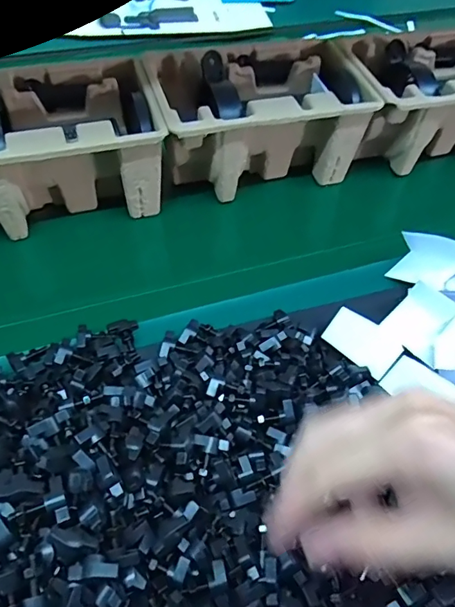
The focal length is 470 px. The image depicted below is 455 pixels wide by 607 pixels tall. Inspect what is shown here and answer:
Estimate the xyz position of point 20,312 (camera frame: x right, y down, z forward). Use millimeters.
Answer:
(-235, 10, 532)

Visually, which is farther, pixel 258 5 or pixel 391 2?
pixel 391 2

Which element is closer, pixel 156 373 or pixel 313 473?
pixel 313 473

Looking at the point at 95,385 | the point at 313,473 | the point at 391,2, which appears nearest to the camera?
the point at 313,473

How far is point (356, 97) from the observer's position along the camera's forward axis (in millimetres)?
495

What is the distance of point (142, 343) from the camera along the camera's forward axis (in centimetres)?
40.7

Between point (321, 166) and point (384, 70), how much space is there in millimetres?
129

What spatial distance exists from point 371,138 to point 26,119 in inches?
14.94

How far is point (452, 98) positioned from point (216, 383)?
397 millimetres

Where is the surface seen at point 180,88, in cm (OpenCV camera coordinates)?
(-5.1, -23.4, 51.0)

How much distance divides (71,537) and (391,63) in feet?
1.857

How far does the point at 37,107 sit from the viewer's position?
46.1 cm

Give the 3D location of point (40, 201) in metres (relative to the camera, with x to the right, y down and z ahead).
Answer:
(-0.199, -0.108, 0.499)

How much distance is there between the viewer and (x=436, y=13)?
0.891 m

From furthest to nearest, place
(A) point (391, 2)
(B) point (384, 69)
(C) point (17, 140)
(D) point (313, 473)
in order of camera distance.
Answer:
(A) point (391, 2) > (B) point (384, 69) > (C) point (17, 140) > (D) point (313, 473)

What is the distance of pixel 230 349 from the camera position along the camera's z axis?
39.7 centimetres

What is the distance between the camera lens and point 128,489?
29.2 centimetres

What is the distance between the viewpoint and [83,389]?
1.182ft

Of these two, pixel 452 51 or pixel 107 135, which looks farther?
pixel 452 51

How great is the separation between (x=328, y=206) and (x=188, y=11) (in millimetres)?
454

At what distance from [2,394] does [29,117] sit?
284mm

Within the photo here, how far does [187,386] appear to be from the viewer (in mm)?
348

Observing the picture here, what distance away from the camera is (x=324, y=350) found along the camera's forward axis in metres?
0.402
